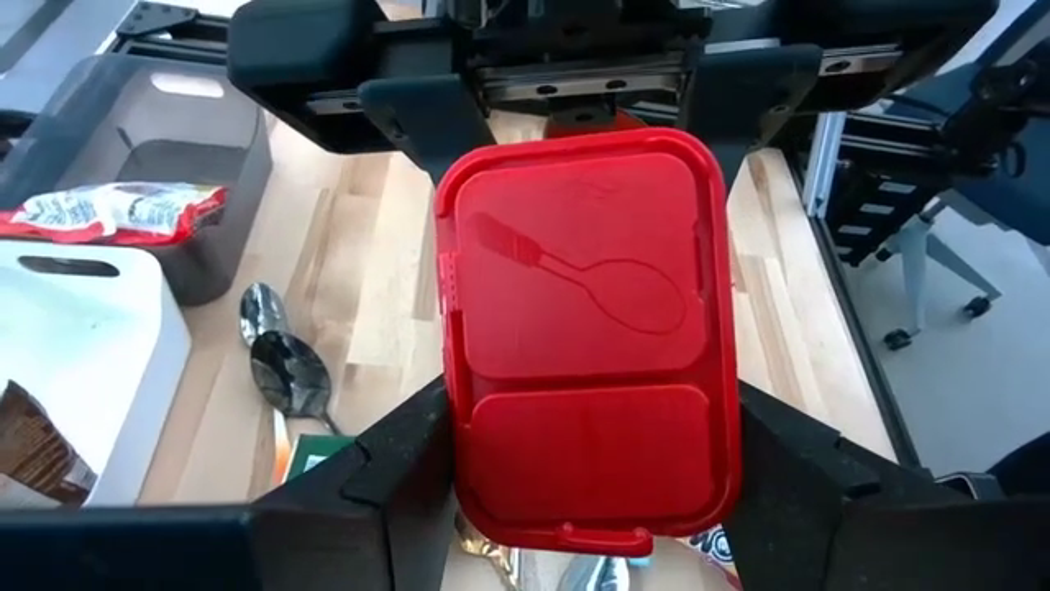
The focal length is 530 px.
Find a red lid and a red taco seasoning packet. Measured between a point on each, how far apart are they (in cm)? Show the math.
Red lid: pixel (584, 240), depth ≈ 8.3 cm
Red taco seasoning packet: pixel (128, 214), depth ≈ 34.3 cm
Difference across the image ≈ 27.5 cm
Depth difference = 34.3 - 8.3 = 26.0 cm
Total distance = √(difference across the image² + depth difference²) = √(27.5² + 26.0²) = 37.8 cm
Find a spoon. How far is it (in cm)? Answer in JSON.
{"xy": [289, 371], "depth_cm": 36.9}
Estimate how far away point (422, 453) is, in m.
0.074
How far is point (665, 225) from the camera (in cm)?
8.1
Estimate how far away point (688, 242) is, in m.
0.081
